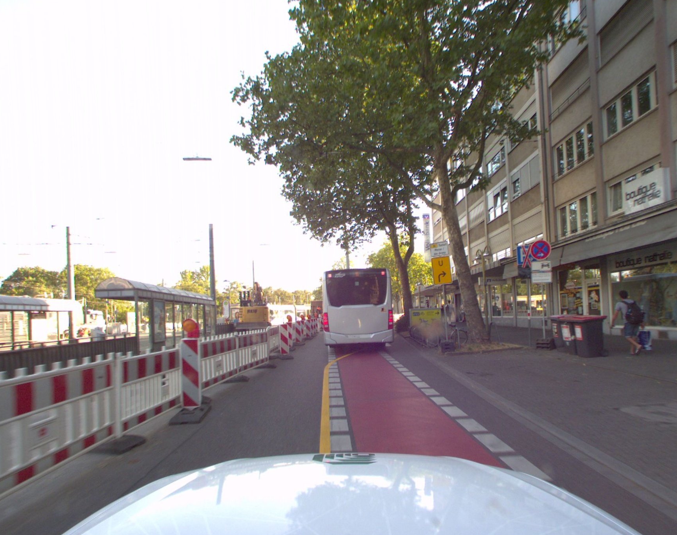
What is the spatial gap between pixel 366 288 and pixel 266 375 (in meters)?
5.18

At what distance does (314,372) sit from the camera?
9418 millimetres

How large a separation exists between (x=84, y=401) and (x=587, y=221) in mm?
18463

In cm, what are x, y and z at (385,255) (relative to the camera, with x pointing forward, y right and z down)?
(6105, 741, -172)

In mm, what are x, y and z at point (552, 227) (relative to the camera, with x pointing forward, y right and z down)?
(18173, 10044, -1795)

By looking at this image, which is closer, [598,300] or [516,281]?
[598,300]

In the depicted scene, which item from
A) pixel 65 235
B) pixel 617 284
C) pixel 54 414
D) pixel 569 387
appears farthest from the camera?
pixel 65 235

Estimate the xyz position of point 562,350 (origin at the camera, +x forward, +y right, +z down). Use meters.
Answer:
(10.80, 6.47, 2.38)

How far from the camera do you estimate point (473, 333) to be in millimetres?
12621

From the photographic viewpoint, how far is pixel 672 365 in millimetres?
7689

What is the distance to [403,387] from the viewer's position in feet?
23.9

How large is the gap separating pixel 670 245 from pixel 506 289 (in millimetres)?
12733

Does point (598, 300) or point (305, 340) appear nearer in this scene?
point (598, 300)

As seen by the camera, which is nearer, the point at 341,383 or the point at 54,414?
the point at 54,414

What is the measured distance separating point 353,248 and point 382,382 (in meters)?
25.4

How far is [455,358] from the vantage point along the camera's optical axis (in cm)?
1134

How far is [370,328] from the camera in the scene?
42.8 ft

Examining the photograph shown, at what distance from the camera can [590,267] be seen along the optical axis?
1686cm

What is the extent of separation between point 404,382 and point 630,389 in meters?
3.91

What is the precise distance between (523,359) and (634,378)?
3194 mm

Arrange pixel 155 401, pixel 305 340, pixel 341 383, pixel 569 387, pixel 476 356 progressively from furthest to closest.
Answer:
pixel 305 340 > pixel 476 356 > pixel 341 383 > pixel 569 387 > pixel 155 401

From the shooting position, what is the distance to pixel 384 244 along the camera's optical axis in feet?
210

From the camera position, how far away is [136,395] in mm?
4721
